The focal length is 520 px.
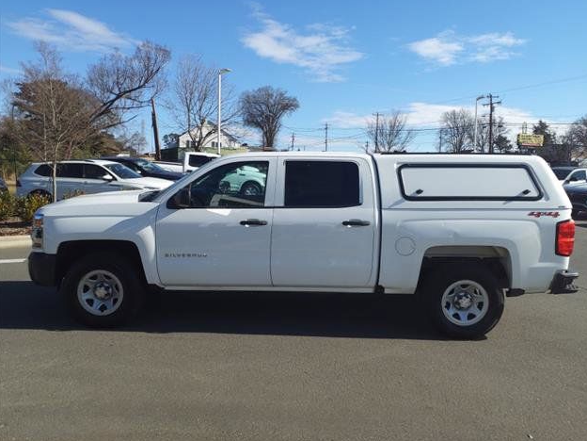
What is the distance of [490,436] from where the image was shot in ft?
11.1

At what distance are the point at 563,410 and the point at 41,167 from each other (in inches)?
585

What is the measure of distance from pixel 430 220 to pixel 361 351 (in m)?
1.42

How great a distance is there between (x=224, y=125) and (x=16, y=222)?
30.2 m

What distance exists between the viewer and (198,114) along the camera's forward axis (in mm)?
39886

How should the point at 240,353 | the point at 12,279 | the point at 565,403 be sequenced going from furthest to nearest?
the point at 12,279 > the point at 240,353 > the point at 565,403

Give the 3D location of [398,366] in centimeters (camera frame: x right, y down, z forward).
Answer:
(91, 127, 452)

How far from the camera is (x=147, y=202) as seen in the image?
542cm

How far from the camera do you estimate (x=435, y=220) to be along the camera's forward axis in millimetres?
5051

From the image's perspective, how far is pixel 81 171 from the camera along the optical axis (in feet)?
49.2

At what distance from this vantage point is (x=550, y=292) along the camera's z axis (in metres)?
5.19

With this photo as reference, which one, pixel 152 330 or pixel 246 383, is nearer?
pixel 246 383

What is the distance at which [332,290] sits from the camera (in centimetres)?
525

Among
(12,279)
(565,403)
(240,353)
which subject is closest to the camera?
(565,403)

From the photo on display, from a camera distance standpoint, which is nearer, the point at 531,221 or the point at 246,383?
the point at 246,383

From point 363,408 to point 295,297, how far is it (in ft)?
9.81

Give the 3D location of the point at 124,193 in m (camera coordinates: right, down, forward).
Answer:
(-2.00, -0.32, 6.15)

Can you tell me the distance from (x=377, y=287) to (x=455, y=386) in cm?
135

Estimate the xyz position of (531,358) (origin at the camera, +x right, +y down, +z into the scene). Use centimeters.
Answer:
(219, 126, 475)

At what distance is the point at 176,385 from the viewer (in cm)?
411

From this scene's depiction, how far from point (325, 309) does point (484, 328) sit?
6.01ft

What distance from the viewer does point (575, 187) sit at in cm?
1757

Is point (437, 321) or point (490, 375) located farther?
point (437, 321)
